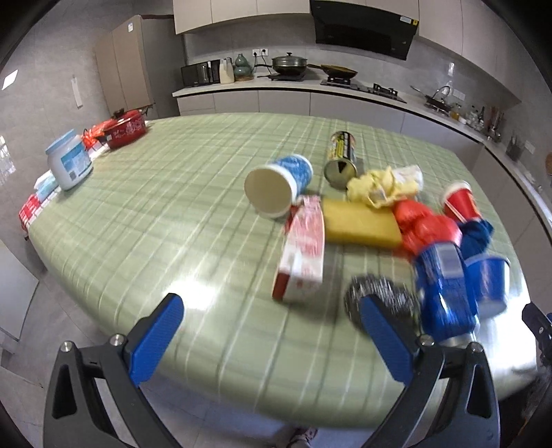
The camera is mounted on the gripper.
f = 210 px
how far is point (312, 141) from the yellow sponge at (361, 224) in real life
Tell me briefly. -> Just about 28.6 cm.
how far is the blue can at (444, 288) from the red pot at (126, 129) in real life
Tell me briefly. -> Just about 84.5 cm.
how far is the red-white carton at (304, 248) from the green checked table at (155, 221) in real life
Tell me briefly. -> Just about 22.4 cm.
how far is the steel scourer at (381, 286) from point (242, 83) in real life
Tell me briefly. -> Just about 194.7 cm.
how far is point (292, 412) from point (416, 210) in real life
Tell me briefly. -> Just about 26.1 cm.
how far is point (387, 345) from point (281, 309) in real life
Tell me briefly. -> Just about 12.6 cm.
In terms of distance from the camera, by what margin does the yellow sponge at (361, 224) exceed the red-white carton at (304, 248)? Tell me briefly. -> Something like 5.2 cm.
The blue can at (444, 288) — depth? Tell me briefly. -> I'd say 13.5 cm.
